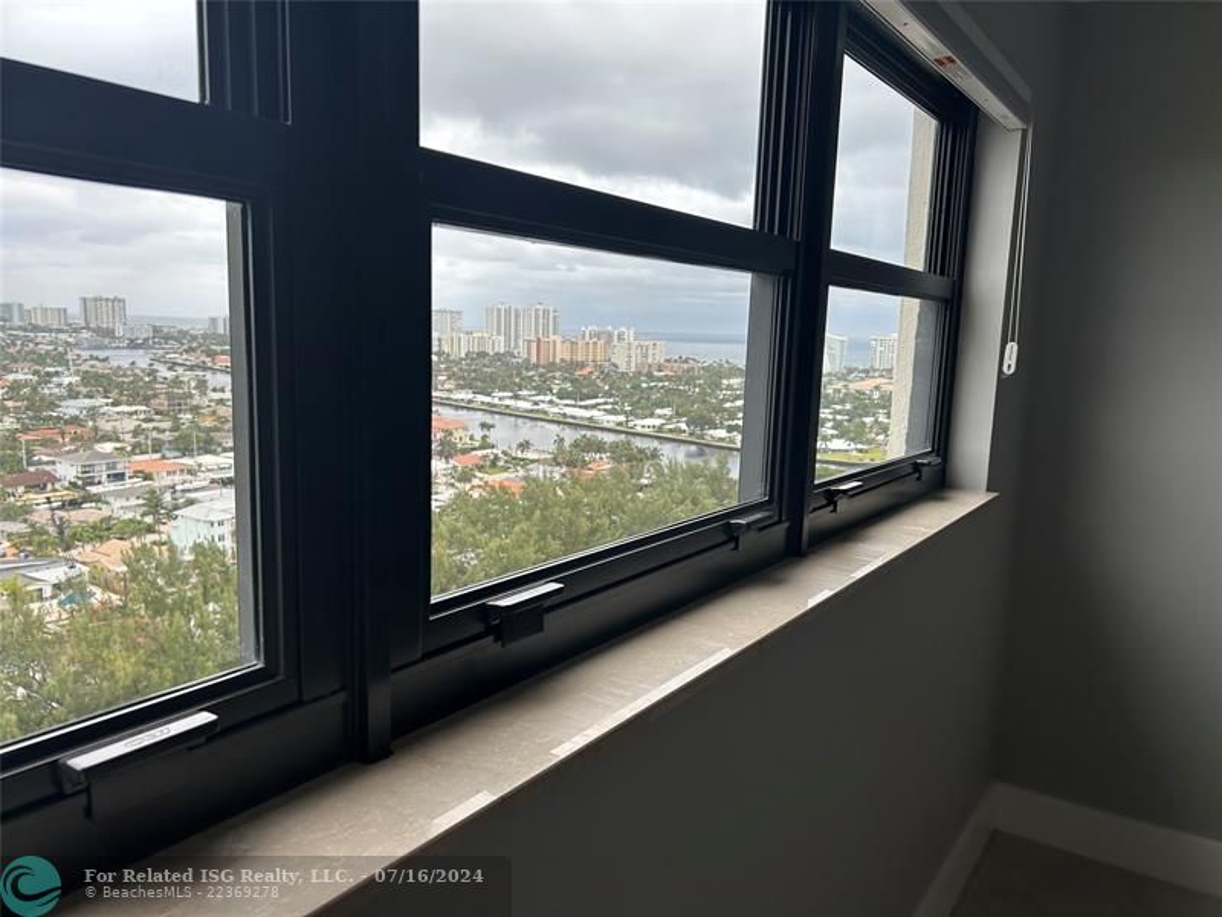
In camera coordinates, the horizontal window mullion located at [591, 217] has a depth of 1.89 m.
The window glass pane located at [585, 401] appears at a camera distance of 2.02 m.
The estimated distance from the horizontal window mullion located at [591, 217] to the window glass pane located at [585, 401] is 0.34 m.
